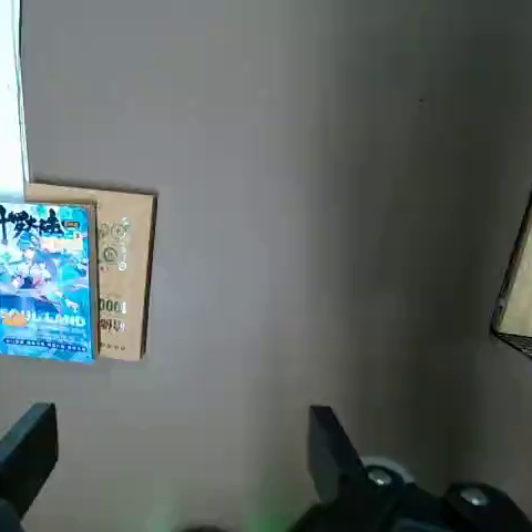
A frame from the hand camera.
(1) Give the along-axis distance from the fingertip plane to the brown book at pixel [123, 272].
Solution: Approx. 0.421 m.
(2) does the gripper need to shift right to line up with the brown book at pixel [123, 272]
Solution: No
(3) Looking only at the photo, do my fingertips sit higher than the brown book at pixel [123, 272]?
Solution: No.
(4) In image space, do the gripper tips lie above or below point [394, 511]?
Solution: Above.
